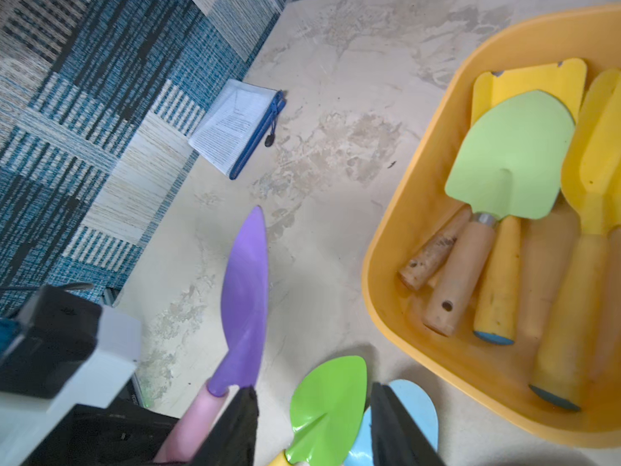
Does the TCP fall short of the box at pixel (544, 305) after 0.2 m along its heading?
No

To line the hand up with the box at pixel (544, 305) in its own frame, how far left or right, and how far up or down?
Right 0.164 m; down 0.040 m

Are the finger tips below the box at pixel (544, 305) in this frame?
Yes

